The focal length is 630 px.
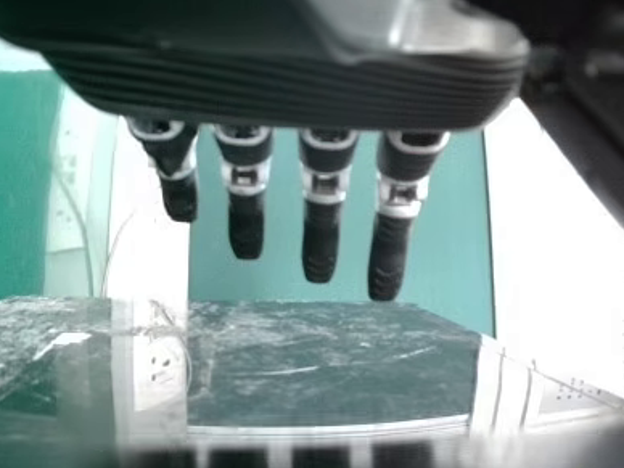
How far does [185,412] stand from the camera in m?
0.168

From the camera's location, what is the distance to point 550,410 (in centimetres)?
17.4

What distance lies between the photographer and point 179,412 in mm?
168

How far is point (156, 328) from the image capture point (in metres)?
0.276

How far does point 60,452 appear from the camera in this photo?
13.4 cm

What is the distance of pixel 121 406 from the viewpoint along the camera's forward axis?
16.9 cm

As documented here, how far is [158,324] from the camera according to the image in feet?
0.958

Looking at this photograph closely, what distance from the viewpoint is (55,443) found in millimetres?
139

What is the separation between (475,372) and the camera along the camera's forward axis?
0.219 metres
